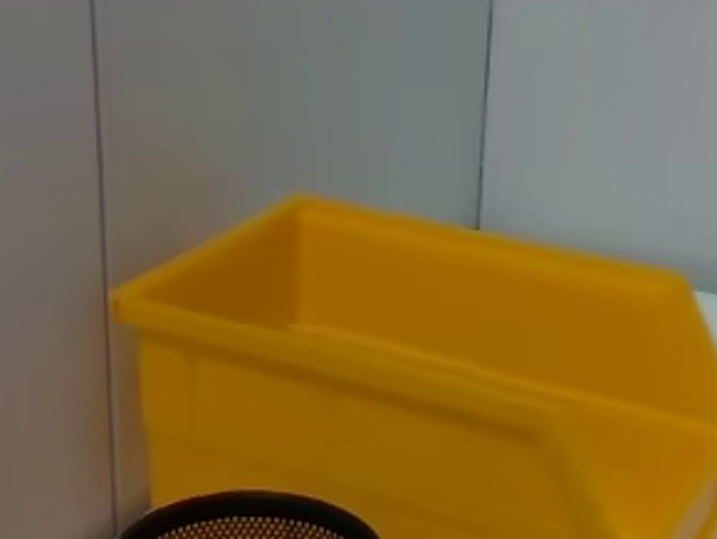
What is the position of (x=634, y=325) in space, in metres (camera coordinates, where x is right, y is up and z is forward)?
(0.113, -0.023, 0.613)

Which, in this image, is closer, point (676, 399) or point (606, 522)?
point (606, 522)

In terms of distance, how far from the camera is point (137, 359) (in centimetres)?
58.3

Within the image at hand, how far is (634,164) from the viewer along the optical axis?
926mm

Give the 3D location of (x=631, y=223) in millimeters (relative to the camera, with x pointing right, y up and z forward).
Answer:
(171, 29, 939)

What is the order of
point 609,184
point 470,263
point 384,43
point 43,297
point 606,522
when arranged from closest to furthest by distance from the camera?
point 606,522 < point 43,297 < point 470,263 < point 384,43 < point 609,184

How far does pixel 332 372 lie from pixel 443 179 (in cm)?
39.2

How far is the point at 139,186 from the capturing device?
2.006ft

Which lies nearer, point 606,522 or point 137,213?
point 606,522

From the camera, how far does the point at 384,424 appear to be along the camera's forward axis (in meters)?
0.534

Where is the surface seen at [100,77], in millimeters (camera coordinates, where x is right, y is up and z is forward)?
(-98, 73, 576)

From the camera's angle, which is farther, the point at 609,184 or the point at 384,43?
the point at 609,184

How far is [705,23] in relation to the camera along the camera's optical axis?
88.1 cm

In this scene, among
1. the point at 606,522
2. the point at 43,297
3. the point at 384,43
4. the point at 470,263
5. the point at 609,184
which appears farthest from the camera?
the point at 609,184

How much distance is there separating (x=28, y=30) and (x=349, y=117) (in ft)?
0.874

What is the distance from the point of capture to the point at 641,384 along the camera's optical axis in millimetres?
621

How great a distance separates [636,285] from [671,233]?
336 mm

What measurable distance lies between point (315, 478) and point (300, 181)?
21.6cm

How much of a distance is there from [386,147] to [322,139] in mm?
79

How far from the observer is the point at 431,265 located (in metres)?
0.649

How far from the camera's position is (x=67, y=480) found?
605mm

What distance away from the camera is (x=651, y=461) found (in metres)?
0.619

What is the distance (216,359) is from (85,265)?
69mm
